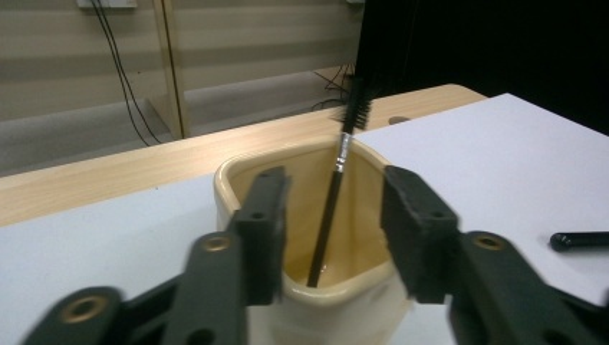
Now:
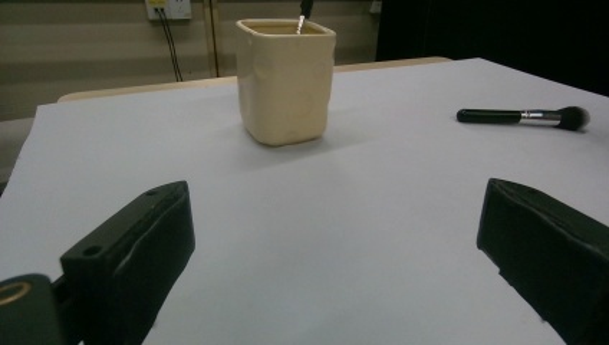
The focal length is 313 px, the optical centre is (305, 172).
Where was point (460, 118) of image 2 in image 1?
[556, 246]
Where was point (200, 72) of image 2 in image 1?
[151, 72]
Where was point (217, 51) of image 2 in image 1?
[172, 47]
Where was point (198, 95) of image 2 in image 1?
[144, 213]
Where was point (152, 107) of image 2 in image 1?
[54, 261]
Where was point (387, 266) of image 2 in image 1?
out of view
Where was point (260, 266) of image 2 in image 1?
out of view
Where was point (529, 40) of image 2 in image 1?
[530, 53]
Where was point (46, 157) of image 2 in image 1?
out of view
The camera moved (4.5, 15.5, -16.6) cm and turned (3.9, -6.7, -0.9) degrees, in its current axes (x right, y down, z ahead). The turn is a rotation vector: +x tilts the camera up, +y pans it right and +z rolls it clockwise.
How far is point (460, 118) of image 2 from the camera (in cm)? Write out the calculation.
Match in image 1: (556, 246)
Lens distortion: small
With the camera's turn undone = (556, 246) rotated by (-3.9, 6.7, 0.9) degrees = (627, 284)
Disparity in x = 627 - 460 = 167 px
Pixels from centre = 627 - 305 = 322 px
Depth = (focal length * move right - pixels from centre * move ahead) / disparity = (313 * 4.5 - 322 * (-16.6)) / 167 = (1408.5 - (-5345.2)) / 167 = 6753.7 / 167 = 40.4 cm
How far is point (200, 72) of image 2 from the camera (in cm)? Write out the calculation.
Match in image 1: (151, 72)
Lens distortion: small
With the camera's turn undone = (151, 72) rotated by (-3.9, 6.7, 0.9) degrees = (198, 97)
Disparity in y = 97 - 72 = 25 px
Pixels from centre = 97 - 172 = -75 px
Depth = (focal length * move down - pixels from centre * move ahead) / disparity = (313 * 15.5 - (-75) * (-16.6)) / 25 = (4851.5 - 1245) / 25 = 3606.5 / 25 = 144.3 cm
